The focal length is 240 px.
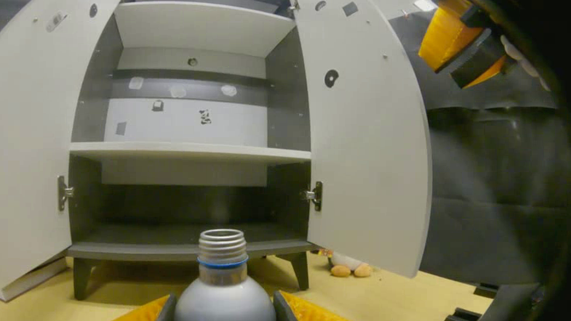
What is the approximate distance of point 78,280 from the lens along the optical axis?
0.771 ft

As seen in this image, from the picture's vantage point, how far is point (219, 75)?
673 millimetres

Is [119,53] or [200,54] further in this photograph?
[200,54]

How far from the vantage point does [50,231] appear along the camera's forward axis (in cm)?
17.7

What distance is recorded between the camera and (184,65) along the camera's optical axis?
623 mm

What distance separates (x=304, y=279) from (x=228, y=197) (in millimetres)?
324

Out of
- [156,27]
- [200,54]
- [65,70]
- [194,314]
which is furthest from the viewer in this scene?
[200,54]

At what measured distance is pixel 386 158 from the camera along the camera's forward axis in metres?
0.307

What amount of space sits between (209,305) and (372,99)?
35.1 cm

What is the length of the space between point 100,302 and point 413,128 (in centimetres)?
61.3

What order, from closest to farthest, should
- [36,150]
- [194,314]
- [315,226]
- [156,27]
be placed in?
[194,314] → [36,150] → [315,226] → [156,27]

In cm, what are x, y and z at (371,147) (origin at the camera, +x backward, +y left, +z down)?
(-33.3, -13.0, -2.6)

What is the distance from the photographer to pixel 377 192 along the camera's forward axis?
1.031 feet

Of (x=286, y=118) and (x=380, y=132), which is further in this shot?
(x=286, y=118)

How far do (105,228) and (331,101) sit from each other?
565mm

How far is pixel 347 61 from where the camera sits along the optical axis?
376 mm

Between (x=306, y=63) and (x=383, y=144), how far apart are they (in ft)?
0.997

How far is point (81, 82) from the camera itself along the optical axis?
0.271 meters

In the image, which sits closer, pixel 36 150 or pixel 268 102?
pixel 36 150

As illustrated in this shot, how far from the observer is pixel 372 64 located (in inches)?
12.79

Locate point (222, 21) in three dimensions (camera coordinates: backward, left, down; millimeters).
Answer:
(-524, 137, -448)

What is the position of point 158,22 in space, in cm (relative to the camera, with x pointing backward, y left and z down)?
(-46.9, 30.4, -45.7)

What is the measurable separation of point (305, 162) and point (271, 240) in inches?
7.81
